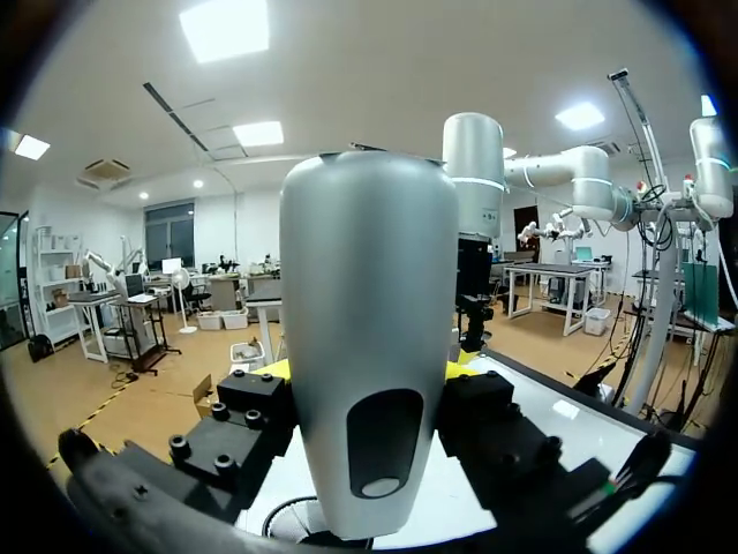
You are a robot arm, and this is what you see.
1. camera to point 181,203 distance pls
14.1 ft
2. What's the camera's distance to point 273,321?
11.5 ft
3. Depth reading at point 411,323?
0.2 ft
4. Point 344,65: less than 10 ft from camera? (yes/no)
Yes
5. What is the distance between point 276,157 and point 389,98, measured point to point?
6.6 ft
